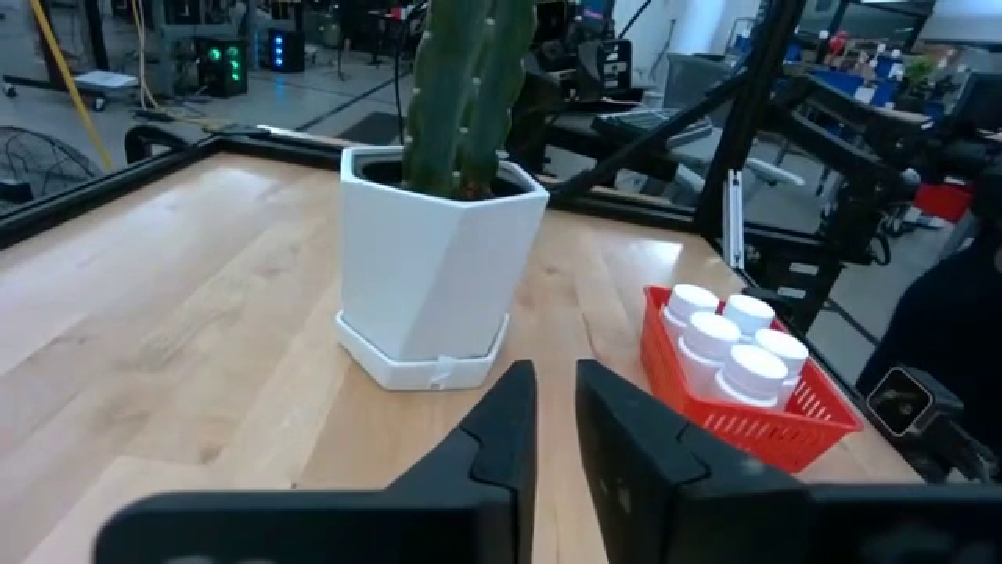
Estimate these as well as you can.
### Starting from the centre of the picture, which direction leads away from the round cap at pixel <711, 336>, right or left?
Left

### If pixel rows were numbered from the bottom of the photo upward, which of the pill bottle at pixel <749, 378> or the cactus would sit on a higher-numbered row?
The cactus

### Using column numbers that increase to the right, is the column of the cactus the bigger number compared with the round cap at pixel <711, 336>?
No

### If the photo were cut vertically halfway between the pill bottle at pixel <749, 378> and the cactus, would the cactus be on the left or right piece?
Left

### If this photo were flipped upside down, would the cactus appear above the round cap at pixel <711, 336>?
No

